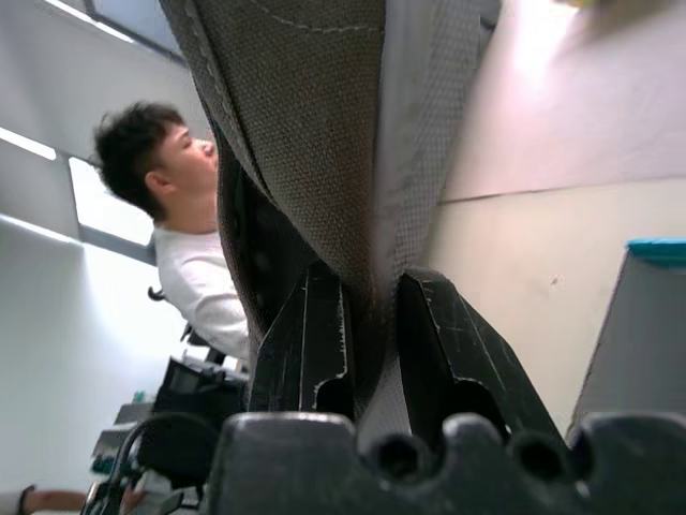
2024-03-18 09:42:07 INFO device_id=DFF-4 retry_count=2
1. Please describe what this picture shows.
A gripper with two black jaws holds a brownish-grey fabric item above a pale surface, while a dark-haired person in a white top appears sideways in the background of a bright room.
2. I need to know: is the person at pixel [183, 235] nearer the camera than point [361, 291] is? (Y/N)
N
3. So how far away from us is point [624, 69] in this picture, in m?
roughly 0.295 metres
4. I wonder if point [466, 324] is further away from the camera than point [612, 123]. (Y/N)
N
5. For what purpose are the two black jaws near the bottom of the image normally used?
Gripping and holding objects
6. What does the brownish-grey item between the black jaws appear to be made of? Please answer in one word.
Fabric
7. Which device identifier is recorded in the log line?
DFF-4
